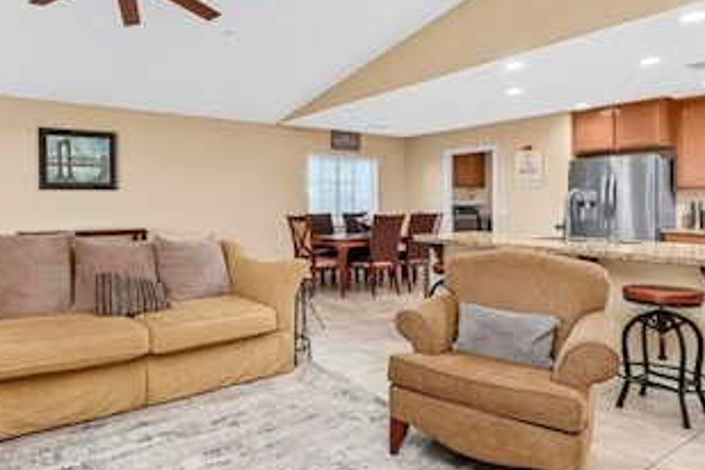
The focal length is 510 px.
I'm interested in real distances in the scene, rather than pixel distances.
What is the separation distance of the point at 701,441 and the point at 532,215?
4141mm

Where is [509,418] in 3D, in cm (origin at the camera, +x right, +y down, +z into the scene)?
(58, 70, 217)

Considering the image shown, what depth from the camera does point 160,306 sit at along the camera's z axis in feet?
10.1

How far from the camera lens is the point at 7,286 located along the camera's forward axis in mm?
2737

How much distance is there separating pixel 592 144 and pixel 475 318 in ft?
13.8

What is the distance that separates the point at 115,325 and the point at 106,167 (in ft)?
11.1

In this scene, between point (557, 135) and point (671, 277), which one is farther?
point (557, 135)

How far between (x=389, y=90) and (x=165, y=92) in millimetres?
2382

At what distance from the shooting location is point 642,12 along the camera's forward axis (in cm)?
329

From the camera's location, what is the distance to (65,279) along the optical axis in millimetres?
2945

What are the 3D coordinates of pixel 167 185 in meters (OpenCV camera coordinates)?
(-2.29, -0.61, 5.93)

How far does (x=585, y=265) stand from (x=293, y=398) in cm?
171

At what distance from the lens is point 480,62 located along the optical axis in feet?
14.0

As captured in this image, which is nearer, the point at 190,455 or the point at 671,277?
the point at 190,455

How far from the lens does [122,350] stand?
2.59 meters

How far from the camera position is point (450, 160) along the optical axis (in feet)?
26.3

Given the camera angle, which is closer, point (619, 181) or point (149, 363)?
point (149, 363)

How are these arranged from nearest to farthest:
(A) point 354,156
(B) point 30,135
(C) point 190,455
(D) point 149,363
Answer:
1. (C) point 190,455
2. (D) point 149,363
3. (B) point 30,135
4. (A) point 354,156

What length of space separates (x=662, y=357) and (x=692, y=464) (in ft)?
2.75

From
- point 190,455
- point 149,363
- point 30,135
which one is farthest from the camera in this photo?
point 30,135

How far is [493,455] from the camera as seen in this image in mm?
2216

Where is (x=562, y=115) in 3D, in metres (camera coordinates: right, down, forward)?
(2.35, -1.44, 6.40)

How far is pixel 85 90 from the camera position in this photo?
4.88 m
